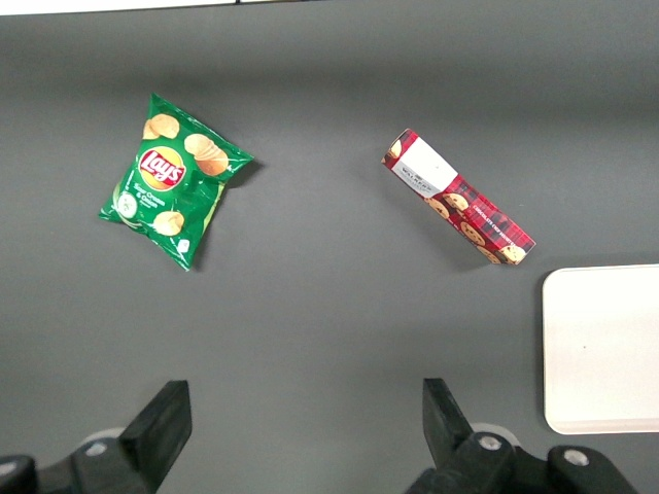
Operator: What's the depth to the spot at x=346, y=55? Tell me briefly.
Robot: It's 0.612 metres away.
Operator: What's the as-the-crow-flies distance from the spot at x=478, y=31 to the spot at x=256, y=74? Tell me briefly.
Robot: About 0.345 metres apart.
Operator: How far is the spot at x=476, y=318 from where the picture was taken? Tell me briefly.
Robot: Approximately 0.632 metres.
